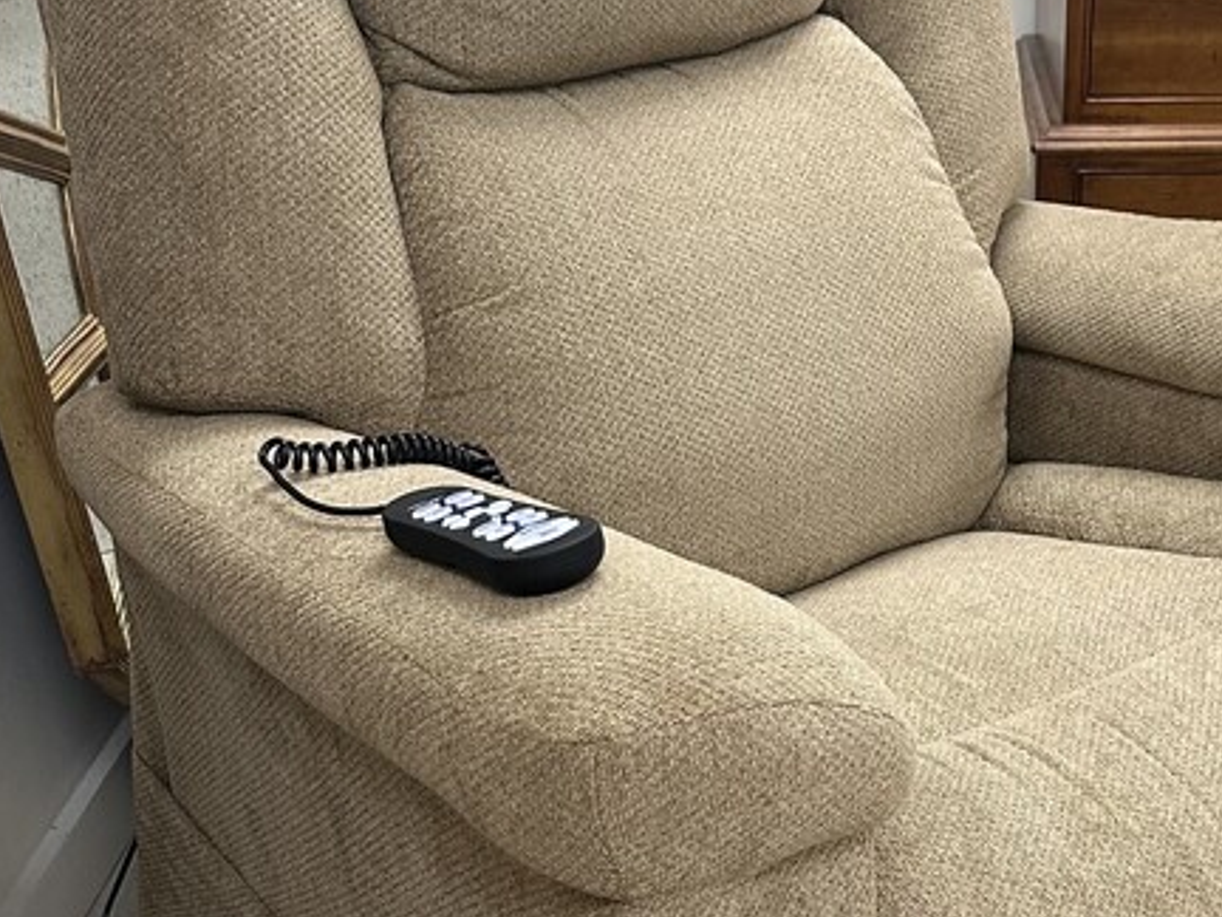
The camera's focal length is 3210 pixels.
Could you estimate how far the black remote control is from the camera? Tell me briefly.

Close to 1.88 meters.

what is distance of the seat cushion seen at (1186,810) to the camera
Tell me briefly.

2.03 meters or so.

Estimate the distance between the camera and the coiled black cord seen at (369,459). Tell me briefly.

2.09 meters or so.

How far is pixel (1115,292) from where the picture was taken? Tell me briefly.

2.52 meters, roughly.

Report the depth value at pixel (304,632). Tell me briefly.

It's 1.94 meters away.

distance the black remote control seen at (496,539) and the seat cushion seen at (1186,810)
Tell me briefly.

Approximately 0.47 meters.

